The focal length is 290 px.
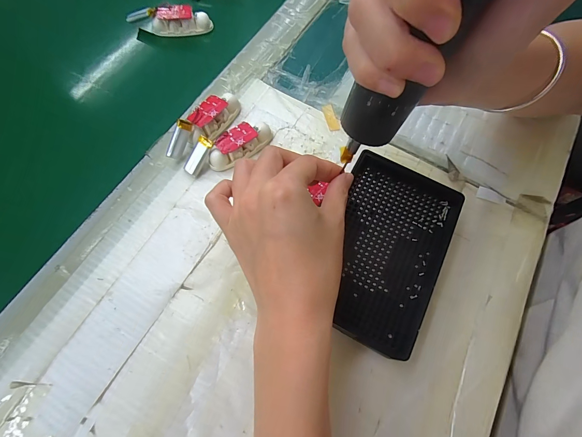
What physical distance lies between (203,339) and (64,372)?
0.096 metres

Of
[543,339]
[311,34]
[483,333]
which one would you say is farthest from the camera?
[311,34]

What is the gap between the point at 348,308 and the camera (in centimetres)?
21.0

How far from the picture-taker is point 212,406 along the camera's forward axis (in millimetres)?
200

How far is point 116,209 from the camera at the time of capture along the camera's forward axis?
0.243 m

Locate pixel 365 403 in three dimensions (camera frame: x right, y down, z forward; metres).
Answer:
(0.052, 0.130, 0.205)

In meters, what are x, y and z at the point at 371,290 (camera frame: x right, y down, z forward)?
(0.060, 0.053, 0.216)

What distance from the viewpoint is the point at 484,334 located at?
0.724 feet

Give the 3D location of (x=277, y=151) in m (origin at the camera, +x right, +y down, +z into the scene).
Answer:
(-0.009, -0.045, 0.193)

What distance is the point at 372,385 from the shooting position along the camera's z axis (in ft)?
0.681

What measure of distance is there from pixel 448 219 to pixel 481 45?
0.142m

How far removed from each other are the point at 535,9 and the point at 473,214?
0.179m

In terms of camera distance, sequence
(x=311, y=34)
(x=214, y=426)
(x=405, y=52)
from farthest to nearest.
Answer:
1. (x=311, y=34)
2. (x=214, y=426)
3. (x=405, y=52)

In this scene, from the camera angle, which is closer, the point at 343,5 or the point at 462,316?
the point at 462,316

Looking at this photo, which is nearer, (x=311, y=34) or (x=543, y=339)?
(x=543, y=339)

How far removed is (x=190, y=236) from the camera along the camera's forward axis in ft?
0.789

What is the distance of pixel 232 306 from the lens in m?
0.223

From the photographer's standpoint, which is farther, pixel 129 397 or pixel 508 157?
pixel 508 157

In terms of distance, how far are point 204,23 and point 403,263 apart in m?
0.325

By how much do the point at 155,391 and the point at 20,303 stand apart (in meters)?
0.123

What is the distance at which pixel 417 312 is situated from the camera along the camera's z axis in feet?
0.686

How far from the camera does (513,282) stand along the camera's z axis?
238 millimetres

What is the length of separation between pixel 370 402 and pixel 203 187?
0.212 meters
